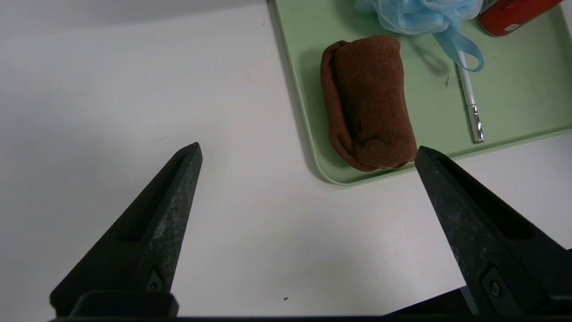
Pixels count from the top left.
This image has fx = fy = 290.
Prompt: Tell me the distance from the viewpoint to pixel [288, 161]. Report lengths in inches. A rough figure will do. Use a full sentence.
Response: The distance between the lens and pixel [288, 161] is 12 inches.

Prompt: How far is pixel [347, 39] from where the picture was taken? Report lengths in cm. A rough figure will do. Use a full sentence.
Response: Pixel [347, 39] sits 34 centimeters from the camera.

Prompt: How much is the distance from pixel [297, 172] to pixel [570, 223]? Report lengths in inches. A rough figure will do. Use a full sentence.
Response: The direct distance between pixel [297, 172] and pixel [570, 223] works out to 14 inches.

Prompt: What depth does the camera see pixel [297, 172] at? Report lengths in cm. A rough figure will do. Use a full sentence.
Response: The range from the camera to pixel [297, 172] is 31 centimeters.

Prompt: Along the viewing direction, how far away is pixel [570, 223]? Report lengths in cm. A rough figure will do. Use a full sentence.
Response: Relative to the camera, pixel [570, 223] sits at a depth of 36 centimeters.

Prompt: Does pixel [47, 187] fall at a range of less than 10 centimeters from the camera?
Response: no

